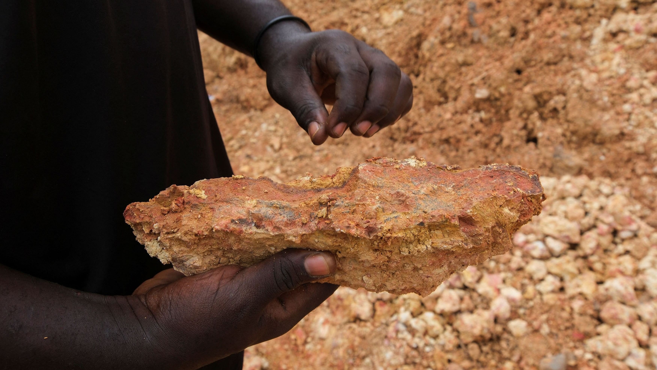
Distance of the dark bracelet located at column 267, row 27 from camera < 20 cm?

no

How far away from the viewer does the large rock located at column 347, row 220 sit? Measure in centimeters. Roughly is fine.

33

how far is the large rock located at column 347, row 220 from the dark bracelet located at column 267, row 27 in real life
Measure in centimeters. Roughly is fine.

20

